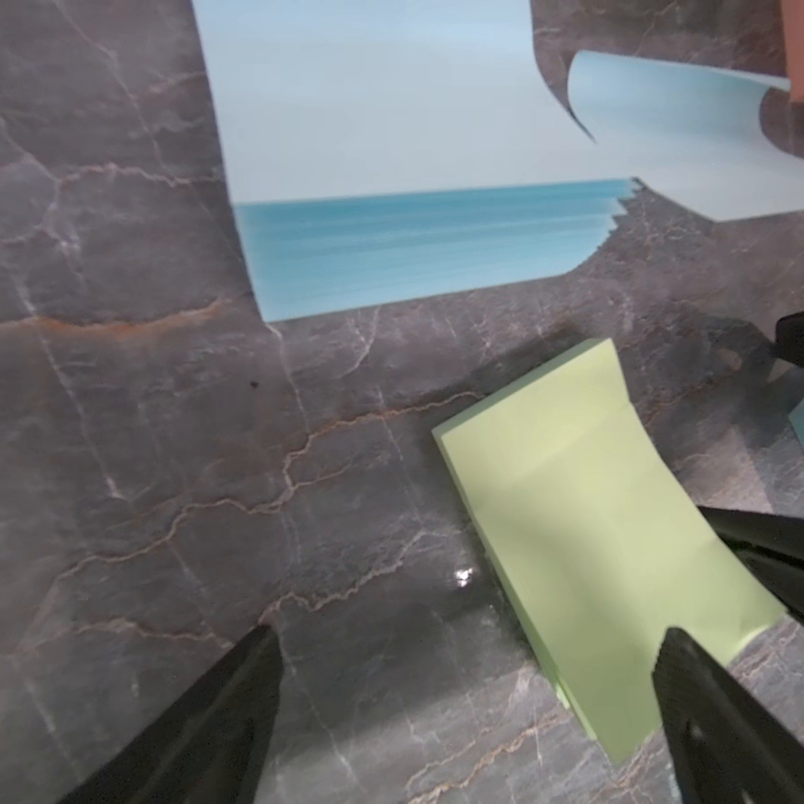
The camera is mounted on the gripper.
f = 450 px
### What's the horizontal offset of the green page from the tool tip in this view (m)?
0.036m right

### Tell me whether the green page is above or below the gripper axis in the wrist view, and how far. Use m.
0.007m up

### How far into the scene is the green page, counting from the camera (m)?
0.107m

